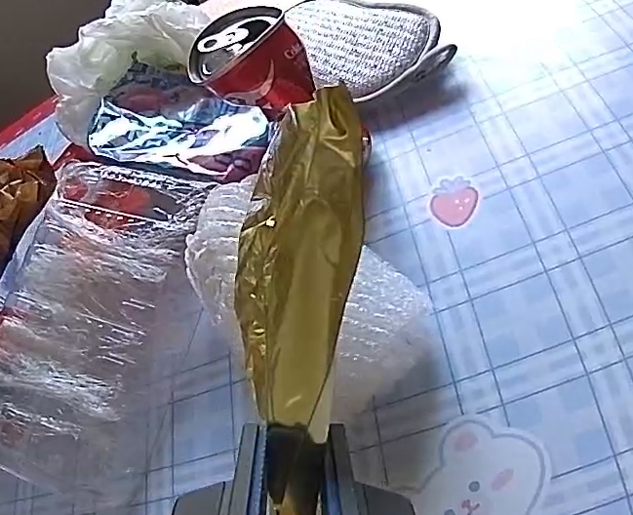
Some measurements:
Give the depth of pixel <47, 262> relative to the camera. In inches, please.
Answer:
11.6 inches.
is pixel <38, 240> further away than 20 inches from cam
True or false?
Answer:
False.
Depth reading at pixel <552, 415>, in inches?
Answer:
8.2 inches.
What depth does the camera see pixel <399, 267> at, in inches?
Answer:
11.0 inches.
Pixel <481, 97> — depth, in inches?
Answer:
12.5 inches.
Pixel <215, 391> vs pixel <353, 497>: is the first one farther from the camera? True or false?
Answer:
True.
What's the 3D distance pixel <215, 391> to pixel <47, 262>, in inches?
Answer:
4.4 inches.
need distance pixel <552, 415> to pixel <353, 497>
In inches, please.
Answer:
5.7 inches.
